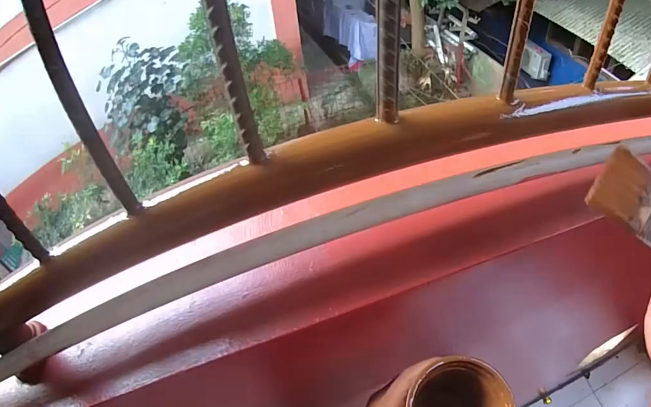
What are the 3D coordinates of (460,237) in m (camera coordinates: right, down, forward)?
(0.111, 0.027, 0.310)

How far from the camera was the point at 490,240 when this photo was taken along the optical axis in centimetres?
30.5

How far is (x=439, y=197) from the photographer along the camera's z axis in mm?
304

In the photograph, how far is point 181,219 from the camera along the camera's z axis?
0.277 metres

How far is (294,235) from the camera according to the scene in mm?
298

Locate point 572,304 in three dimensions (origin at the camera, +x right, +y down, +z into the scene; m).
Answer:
(1.008, 0.397, 1.347)

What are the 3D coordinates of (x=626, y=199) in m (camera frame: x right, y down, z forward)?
(0.193, -0.012, 0.203)

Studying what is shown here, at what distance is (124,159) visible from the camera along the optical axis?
544.3cm

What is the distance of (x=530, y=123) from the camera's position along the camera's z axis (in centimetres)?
28.3

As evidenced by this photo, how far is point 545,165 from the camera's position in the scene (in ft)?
1.047

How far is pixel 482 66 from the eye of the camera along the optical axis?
20.145 feet

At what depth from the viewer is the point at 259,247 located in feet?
0.974
